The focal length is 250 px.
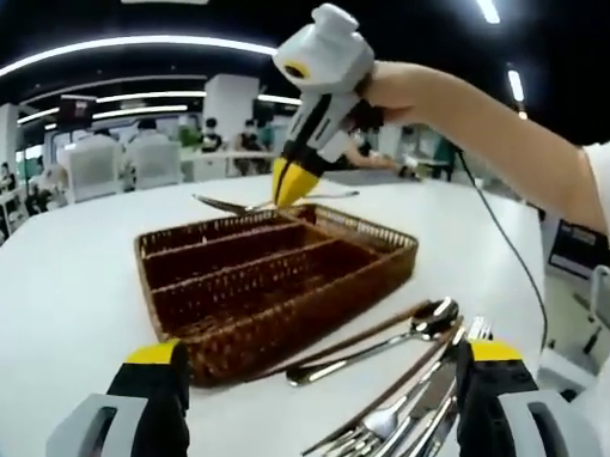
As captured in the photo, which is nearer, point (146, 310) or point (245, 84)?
point (146, 310)

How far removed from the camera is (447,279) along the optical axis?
332 mm

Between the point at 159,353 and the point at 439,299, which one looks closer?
the point at 159,353

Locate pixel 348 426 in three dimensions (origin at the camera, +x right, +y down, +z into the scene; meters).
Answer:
(0.029, 0.136, 0.134)

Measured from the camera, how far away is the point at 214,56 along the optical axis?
334.1cm

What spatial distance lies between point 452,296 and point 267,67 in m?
4.635

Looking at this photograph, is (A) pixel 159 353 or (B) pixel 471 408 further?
(A) pixel 159 353

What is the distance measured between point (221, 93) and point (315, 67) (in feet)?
14.340

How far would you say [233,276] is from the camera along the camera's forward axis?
25.4 cm

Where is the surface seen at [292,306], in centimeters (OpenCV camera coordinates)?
(-1.0, 6.3, 19.9)

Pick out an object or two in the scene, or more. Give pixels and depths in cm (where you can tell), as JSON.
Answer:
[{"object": "brown wicker tray", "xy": [272, 282], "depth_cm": 28.8}, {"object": "spoon", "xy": [379, 342], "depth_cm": 21.8}, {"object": "cable", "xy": [522, 261]}]

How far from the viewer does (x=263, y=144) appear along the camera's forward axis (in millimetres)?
3476

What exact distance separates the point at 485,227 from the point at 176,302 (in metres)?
0.744

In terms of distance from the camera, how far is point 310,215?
0.511 meters

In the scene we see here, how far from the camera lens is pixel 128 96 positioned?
333.9 cm

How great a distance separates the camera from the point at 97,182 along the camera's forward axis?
1.563m

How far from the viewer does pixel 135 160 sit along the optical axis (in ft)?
5.916

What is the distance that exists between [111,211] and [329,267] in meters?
0.687
